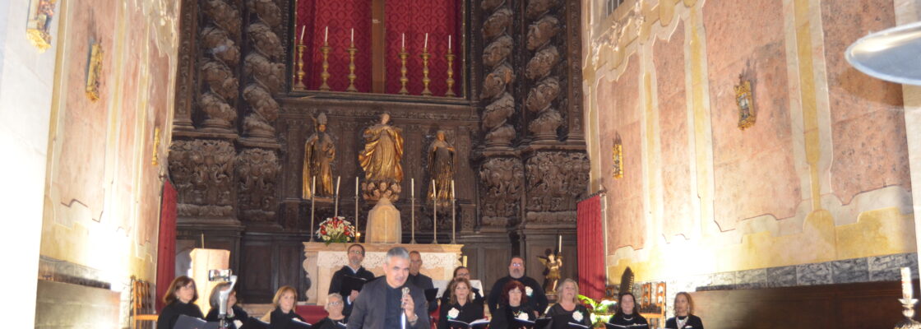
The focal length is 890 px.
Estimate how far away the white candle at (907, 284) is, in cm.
754.7
